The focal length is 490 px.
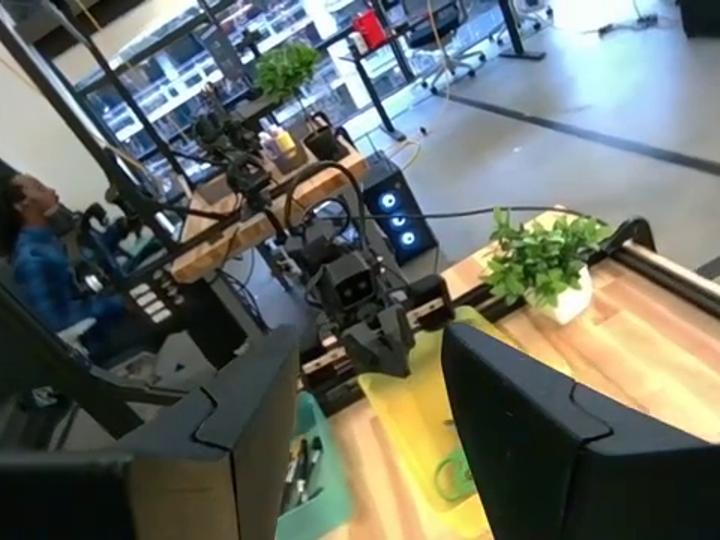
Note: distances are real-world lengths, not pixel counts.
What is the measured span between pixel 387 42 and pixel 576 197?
2.640 metres

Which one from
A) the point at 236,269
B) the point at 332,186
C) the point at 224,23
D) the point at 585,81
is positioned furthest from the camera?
the point at 224,23

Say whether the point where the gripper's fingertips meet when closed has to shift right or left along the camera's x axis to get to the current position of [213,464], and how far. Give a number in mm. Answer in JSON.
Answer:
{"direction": "left", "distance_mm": 20}

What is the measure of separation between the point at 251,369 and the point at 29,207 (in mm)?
2398

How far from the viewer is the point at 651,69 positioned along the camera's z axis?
306.5cm

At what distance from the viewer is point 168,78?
3607 millimetres

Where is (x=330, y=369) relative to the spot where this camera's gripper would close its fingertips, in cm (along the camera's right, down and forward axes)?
(-5.3, 14.1, 67.3)

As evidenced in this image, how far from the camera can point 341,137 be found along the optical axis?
1.902 meters

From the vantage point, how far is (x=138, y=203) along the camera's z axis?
71.40 inches

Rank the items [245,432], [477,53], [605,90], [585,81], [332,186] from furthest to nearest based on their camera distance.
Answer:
[477,53]
[585,81]
[605,90]
[332,186]
[245,432]

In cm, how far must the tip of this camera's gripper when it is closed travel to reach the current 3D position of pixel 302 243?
46.8

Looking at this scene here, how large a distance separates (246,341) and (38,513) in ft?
6.961

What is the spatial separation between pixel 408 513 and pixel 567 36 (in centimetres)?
473.3

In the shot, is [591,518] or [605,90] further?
[605,90]

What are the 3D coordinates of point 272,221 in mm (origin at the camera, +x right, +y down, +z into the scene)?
(-308, -170, 1687)

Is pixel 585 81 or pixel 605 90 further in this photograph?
pixel 585 81

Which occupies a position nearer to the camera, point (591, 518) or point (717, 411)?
point (591, 518)

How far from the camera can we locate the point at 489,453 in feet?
0.297

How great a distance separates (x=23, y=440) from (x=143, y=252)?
1.204m

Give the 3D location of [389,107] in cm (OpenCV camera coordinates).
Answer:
(26.5, -152.1, 457.4)

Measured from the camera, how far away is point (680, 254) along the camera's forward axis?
5.939 ft

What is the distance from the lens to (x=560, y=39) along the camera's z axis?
431.2 centimetres

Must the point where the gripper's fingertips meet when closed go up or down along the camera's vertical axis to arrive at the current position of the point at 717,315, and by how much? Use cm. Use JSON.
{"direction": "down", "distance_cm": 3.4}

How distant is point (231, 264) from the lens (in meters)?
1.847

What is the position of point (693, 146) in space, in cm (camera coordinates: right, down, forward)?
(150.6, -56.0, 226.9)

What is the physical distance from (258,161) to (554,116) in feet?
7.153

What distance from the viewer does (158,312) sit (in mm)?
1862
